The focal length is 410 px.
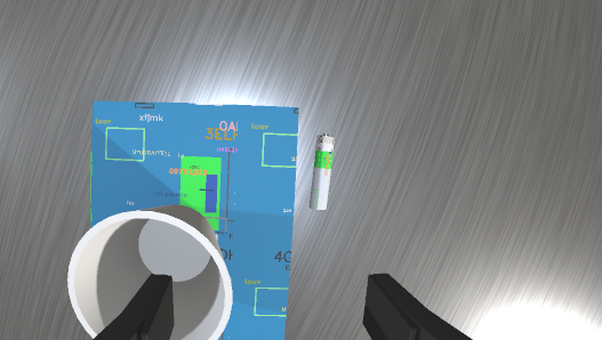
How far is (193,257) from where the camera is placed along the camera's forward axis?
0.224 metres

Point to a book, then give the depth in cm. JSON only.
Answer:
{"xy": [229, 191], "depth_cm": 22.8}

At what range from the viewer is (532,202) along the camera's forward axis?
0.278m

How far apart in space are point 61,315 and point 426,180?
0.263 m

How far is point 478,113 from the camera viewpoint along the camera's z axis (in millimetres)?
265

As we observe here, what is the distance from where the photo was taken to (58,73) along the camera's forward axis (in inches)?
8.74

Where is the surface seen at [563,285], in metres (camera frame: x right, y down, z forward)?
(0.225, 0.098, 0.291)

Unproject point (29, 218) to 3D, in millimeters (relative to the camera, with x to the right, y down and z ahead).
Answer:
(-177, 34, 226)

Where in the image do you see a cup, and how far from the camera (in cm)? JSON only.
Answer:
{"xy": [147, 251], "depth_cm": 22.0}

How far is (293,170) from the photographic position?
23.2cm

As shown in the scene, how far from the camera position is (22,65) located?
0.217 meters

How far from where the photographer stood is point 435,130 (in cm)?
26.1

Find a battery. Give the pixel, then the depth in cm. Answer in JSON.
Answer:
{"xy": [321, 171], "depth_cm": 24.1}

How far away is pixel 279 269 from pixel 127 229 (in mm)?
91

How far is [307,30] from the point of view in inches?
9.58
